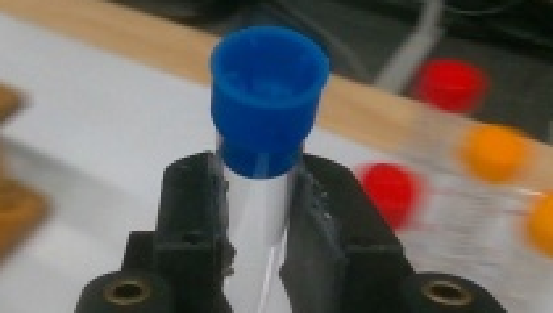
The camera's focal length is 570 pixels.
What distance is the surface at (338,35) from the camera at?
175.6cm.
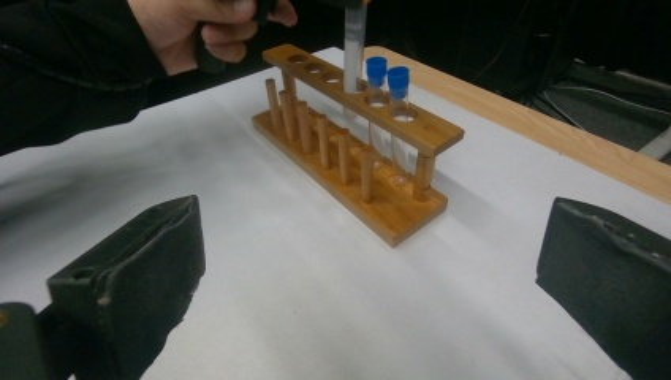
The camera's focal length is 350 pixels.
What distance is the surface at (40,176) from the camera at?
37.3cm.
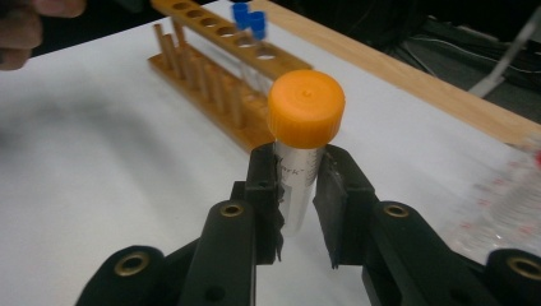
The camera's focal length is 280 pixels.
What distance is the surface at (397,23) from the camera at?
150.6cm.
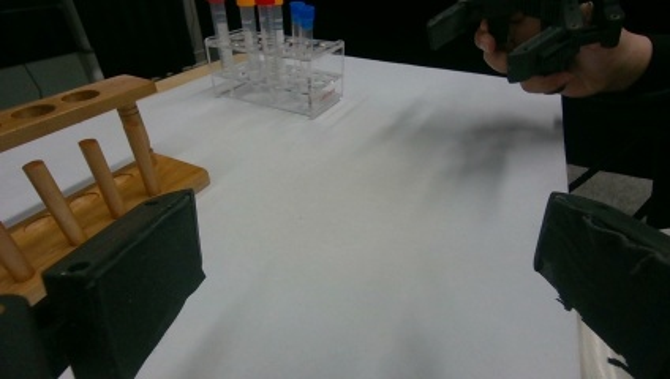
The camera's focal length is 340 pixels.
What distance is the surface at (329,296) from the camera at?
20.3cm.
